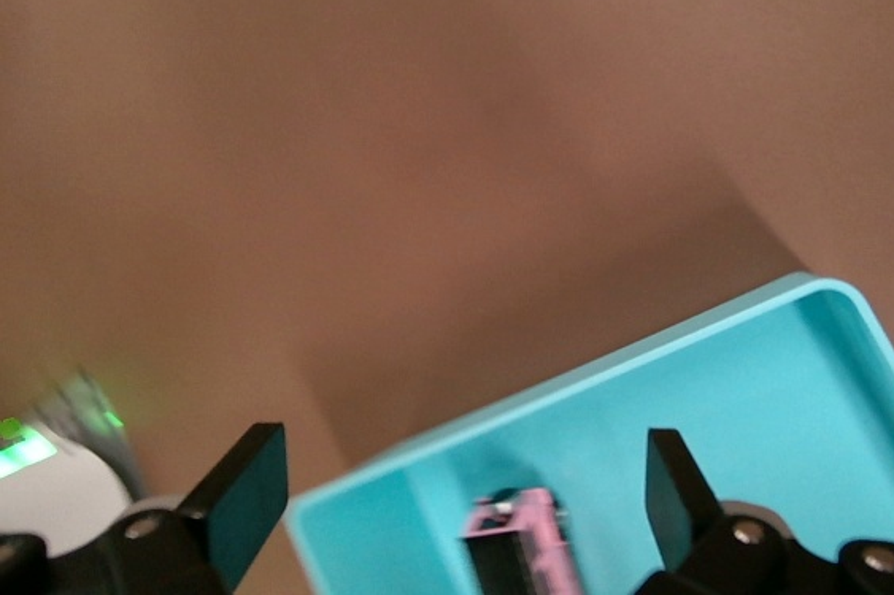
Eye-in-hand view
the turquoise bin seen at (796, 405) L-R distance from jaws	right by 17.1 cm
the turquoise bin camera range	34.1 cm
